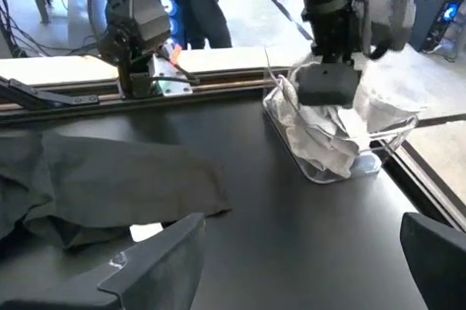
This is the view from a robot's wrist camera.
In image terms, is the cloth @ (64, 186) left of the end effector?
yes
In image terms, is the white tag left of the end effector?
yes
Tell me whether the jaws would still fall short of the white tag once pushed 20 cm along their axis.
yes
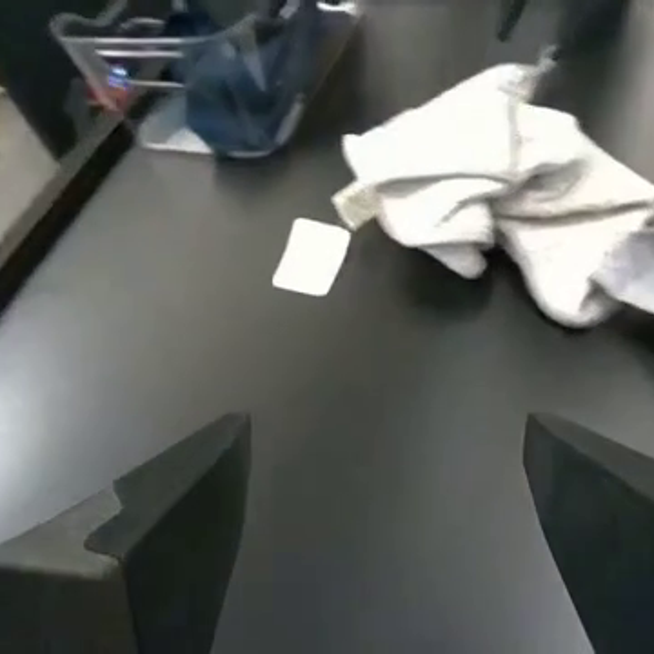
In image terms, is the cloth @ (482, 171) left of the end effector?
no
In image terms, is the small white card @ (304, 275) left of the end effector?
yes
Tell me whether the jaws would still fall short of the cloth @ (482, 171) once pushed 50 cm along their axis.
no
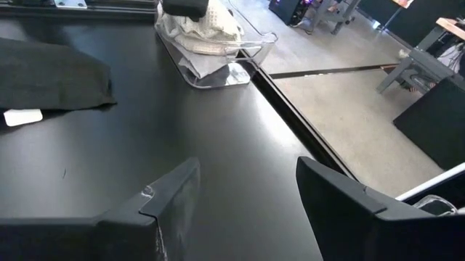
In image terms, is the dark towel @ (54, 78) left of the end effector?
yes
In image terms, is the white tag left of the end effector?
yes
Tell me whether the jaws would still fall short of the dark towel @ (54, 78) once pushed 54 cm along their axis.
no
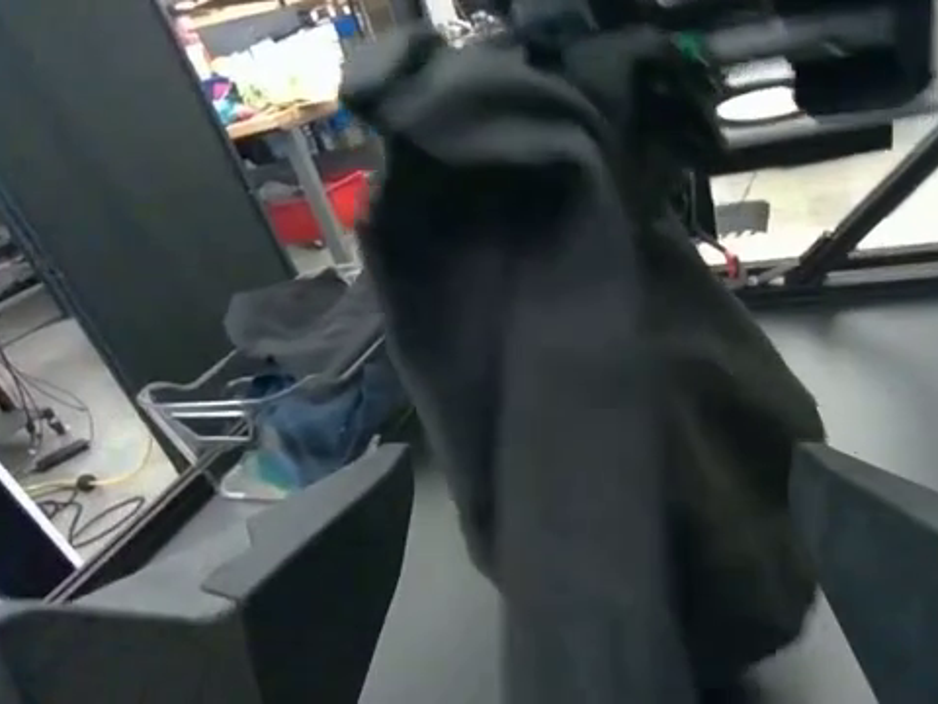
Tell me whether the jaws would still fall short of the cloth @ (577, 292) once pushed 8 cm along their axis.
no
